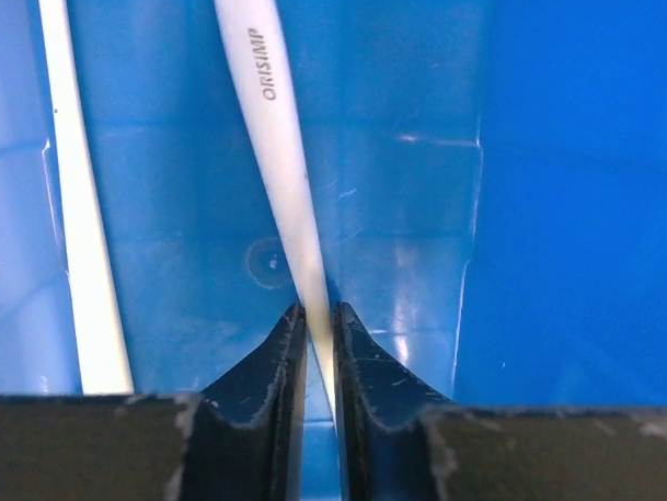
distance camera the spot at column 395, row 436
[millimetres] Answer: 42 millimetres.
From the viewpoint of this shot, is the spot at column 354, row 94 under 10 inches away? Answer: Yes.
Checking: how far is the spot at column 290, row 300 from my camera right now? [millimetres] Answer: 154 millimetres.
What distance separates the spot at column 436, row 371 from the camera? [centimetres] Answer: 16.7 centimetres.
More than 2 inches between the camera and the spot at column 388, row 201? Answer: Yes.
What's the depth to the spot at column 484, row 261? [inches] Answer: 5.9 inches.
